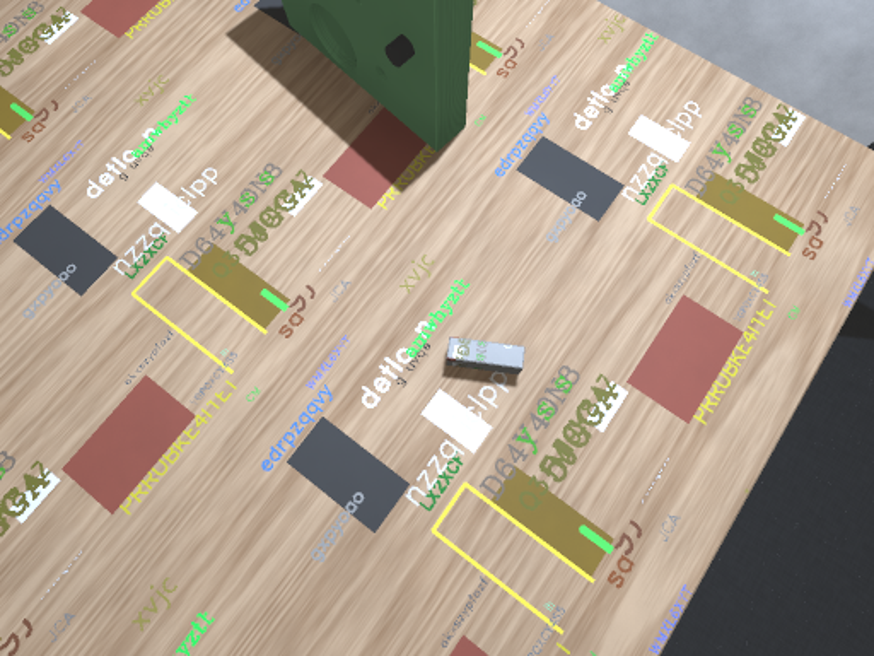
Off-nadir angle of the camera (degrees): 16
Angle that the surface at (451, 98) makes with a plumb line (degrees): 0
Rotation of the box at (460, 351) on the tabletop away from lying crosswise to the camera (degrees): 8
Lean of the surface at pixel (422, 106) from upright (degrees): 0
